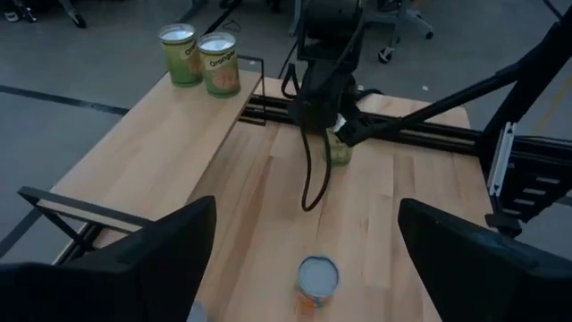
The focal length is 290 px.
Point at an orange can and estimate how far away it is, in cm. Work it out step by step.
Pixel: (317, 282)
Opposite edges: (298, 281), (339, 281)
Apparent size = 339 - 298 = 41 px
Actual size: about 6.1 cm
Distance = focal length * actual size / apparent size = 290 * 6.1 / 41 = 43.1 cm
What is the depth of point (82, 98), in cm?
221.0
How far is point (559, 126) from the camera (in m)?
2.009
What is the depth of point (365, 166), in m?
0.647
